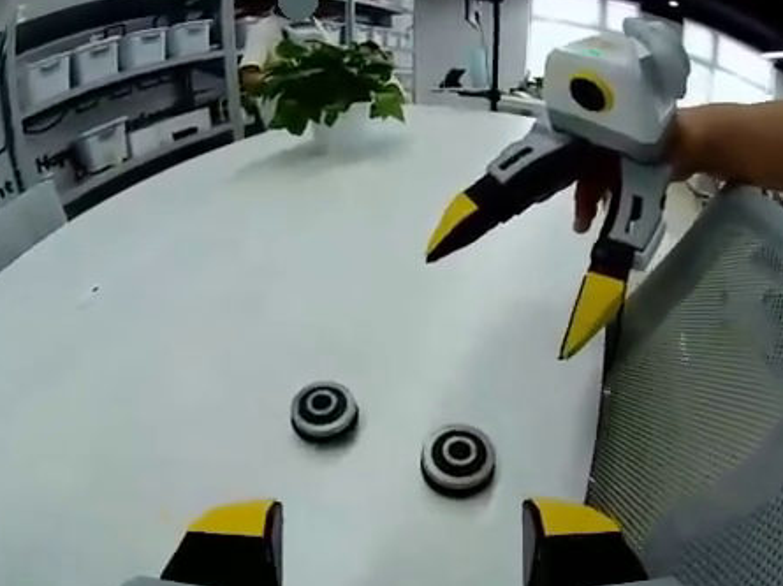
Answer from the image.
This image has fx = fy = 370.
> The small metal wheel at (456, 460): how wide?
4 cm.
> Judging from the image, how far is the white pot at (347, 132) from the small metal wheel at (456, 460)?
81 cm.
